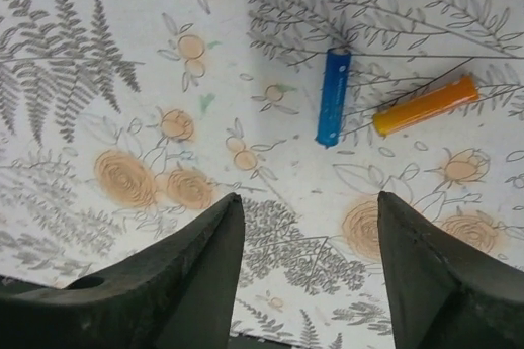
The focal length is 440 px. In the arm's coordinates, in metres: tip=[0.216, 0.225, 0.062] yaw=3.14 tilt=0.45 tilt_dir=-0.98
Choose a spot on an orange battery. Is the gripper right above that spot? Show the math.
Orange battery: at (458, 93)
Going straight down, the gripper lands at: (342, 136)
Gap right in the picture ≈ 0.046 m
Gap up in the picture ≈ 0.025 m
Picture right, in the arm's axes = (cos(yaw), sin(yaw)) = (cos(3.14), sin(3.14)) = (-1.000, 0.002)
Picture up, in the arm's axes = (-sin(yaw), cos(yaw)) = (-0.002, -1.000)
Move = gap right * picture right + gap up * picture up = 0.046 * (-1.000, 0.002) + 0.025 * (-0.002, -1.000) = (-0.046, -0.025) m
New position = tip + move = (0.216, 0.225) + (-0.046, -0.025) = (0.170, 0.200) m
Length of the move = sqrt((-0.046)^2 + (-0.025)^2) = 0.052 m
Lined up (within 0.02 m)? 0.052 >= 0.02, so no
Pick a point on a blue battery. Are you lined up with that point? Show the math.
Blue battery: at (336, 71)
Going straight down, the gripper lands at: (342, 136)
Gap right in the picture ≈ -0.002 m
Gap up in the picture ≈ 0.030 m
Picture right, in the arm's axes = (cos(yaw), sin(yaw)) = (cos(3.14), sin(3.14)) = (-1.000, 0.002)
Picture up, in the arm's axes = (-sin(yaw), cos(yaw)) = (-0.002, -1.000)
Move = gap right * picture right + gap up * picture up = -0.002 * (-1.000, 0.002) + 0.030 * (-0.002, -1.000) = (0.002, -0.030) m
New position = tip + move = (0.216, 0.225) + (0.002, -0.030) = (0.218, 0.195) m
Length of the move = sqrt(0.002^2 + (-0.030)^2) = 0.030 m
Lined up (within 0.02 m)? 0.030 >= 0.02, so no
